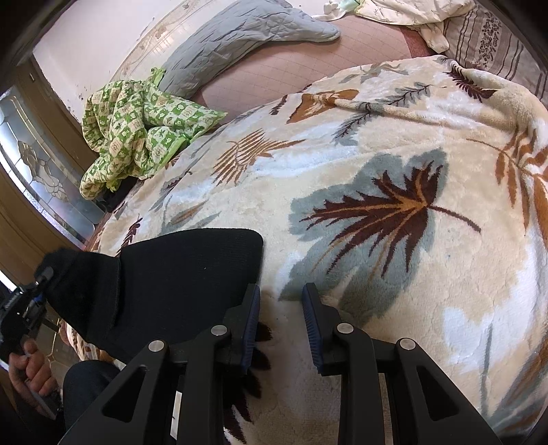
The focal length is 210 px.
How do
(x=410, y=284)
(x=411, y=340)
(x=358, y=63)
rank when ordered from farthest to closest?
(x=358, y=63) > (x=410, y=284) > (x=411, y=340)

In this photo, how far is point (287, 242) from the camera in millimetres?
162

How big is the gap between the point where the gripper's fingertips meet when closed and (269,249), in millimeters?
47

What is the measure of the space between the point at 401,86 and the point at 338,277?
0.327 metres

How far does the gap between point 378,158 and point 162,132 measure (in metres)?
0.589

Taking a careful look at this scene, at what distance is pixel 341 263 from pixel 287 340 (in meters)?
0.059

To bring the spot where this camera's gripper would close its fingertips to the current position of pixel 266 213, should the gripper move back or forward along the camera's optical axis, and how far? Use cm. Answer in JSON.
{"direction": "forward", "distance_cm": 6.5}

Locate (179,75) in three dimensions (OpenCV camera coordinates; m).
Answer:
(-0.309, -0.495, 0.454)

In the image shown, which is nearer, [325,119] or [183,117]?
[325,119]

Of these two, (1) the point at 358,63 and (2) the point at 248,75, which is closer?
(1) the point at 358,63

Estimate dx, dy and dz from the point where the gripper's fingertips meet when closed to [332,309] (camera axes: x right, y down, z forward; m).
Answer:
(0.024, -0.001, -0.036)

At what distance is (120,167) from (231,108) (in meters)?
0.409

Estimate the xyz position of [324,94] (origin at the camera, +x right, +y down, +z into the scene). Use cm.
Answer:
(8.6, -27.1, 33.3)

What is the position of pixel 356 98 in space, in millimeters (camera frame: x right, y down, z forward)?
(124, -222, 272)

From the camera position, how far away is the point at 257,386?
0.104 m

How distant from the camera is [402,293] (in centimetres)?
9.8

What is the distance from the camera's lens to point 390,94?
0.232 metres

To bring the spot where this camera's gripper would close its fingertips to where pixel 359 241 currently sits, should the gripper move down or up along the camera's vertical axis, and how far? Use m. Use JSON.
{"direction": "up", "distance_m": 0.032}

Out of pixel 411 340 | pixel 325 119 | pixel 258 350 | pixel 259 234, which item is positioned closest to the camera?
pixel 411 340

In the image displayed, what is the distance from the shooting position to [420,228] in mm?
113

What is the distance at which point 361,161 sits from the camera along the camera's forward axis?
17.8 cm

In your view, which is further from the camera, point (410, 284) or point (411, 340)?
point (410, 284)

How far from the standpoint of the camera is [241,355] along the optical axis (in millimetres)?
67

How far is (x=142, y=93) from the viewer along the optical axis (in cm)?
48.6

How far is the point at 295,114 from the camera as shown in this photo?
0.325 m

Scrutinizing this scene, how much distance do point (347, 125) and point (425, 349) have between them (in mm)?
253

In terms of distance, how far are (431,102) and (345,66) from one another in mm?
357
